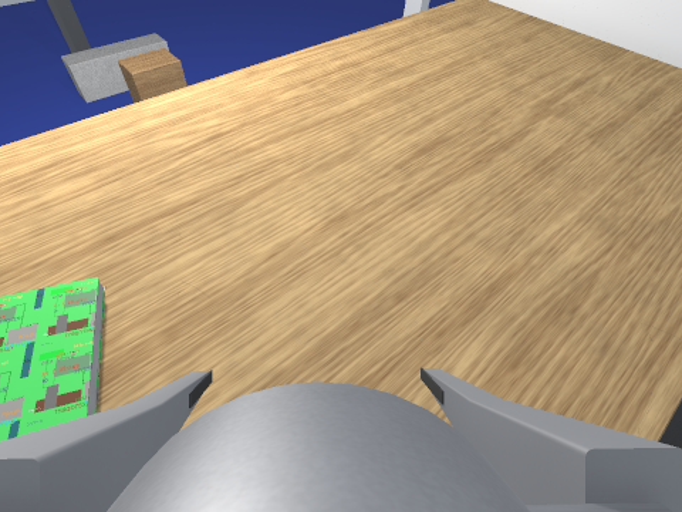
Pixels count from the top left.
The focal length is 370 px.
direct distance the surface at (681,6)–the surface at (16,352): 1280 millimetres
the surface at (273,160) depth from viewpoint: 569 millimetres
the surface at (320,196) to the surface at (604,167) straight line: 460 millimetres
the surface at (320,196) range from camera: 524 millimetres
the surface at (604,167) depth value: 610 millimetres
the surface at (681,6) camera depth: 813 millimetres
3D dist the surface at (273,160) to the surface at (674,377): 548 millimetres
